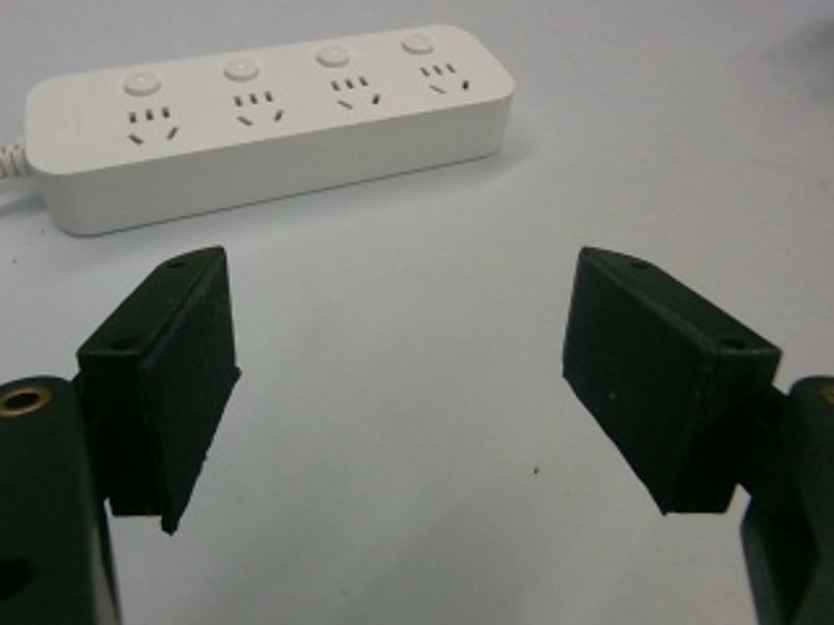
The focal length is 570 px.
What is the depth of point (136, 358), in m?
0.07
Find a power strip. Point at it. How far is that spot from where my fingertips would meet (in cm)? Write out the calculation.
Where the fingertips would meet: pixel (387, 288), depth ≈ 10.8 cm
Power strip: pixel (173, 139), depth ≈ 21.6 cm
Ahead = object depth − fingertip depth = 21.6 − 10.8 = 10.8 cm
Right of the fingertips ≈ -7.7 cm
Down from the fingertips ≈ -6.2 cm
Total distance = √(ahead² + right² + down²) = √(10.8² + (-7.7)² + (-6.2)²) = 14.6 cm
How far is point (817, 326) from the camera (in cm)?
21.5
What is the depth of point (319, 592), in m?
0.15
